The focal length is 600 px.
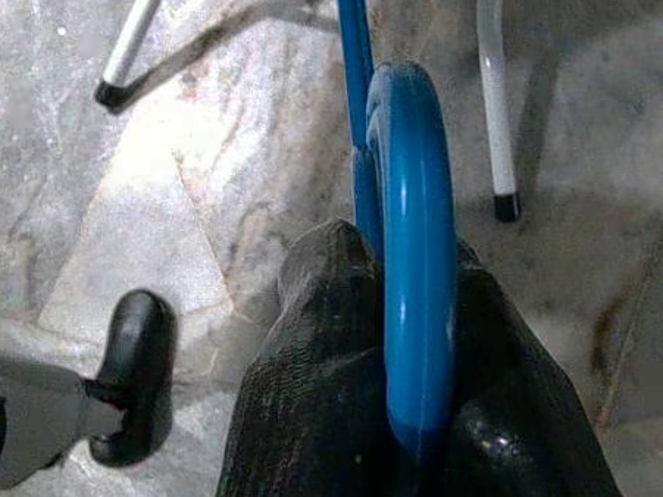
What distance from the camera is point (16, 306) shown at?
0.710m

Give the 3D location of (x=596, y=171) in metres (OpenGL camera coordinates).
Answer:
(0.286, 0.084, -0.640)

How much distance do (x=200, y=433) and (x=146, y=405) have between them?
6.7 centimetres

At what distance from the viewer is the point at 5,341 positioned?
0.706 metres

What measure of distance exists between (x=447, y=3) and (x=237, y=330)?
0.445 meters

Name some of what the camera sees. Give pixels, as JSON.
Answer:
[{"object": "blue hanger", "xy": [410, 230]}]

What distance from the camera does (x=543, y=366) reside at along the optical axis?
6.4cm

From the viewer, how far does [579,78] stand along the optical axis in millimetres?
655

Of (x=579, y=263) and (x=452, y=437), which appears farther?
(x=579, y=263)

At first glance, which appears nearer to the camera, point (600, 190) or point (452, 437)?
point (452, 437)

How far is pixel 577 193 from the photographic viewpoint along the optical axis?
63.9 centimetres

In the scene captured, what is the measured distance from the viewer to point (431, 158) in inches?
2.44

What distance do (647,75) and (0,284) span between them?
782mm

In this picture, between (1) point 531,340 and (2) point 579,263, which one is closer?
(1) point 531,340

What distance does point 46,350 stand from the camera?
27.41 inches

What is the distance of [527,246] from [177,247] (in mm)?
391

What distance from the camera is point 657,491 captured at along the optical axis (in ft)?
1.945

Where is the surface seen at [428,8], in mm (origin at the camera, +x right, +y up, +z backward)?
(113, 280, -688)
